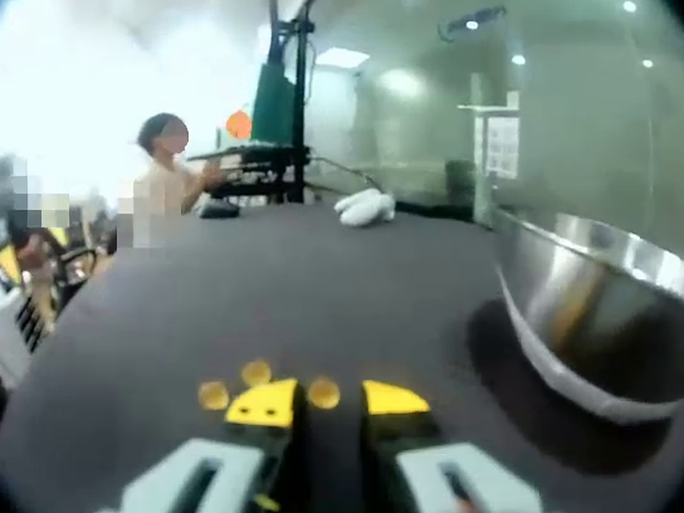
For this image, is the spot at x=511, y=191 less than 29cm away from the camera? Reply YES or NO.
NO.

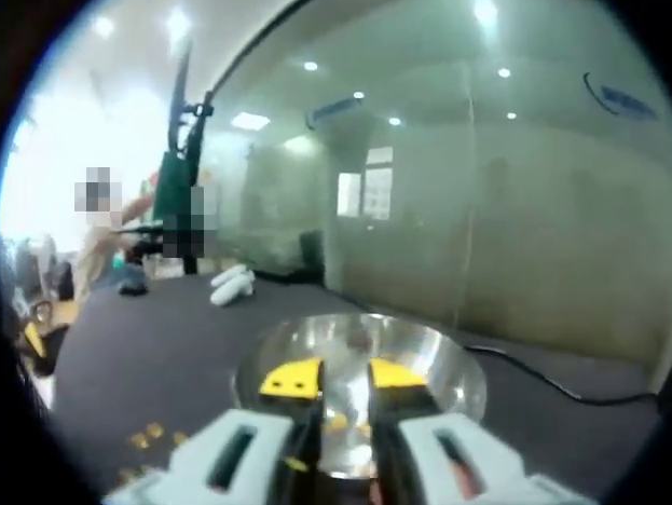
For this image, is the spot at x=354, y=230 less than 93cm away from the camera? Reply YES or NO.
YES.

